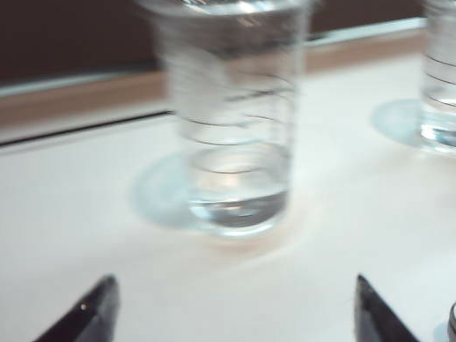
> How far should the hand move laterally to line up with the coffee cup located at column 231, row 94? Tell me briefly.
For the coffee cup located at column 231, row 94: 0.5 inches left.
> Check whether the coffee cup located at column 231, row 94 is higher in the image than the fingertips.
Yes.
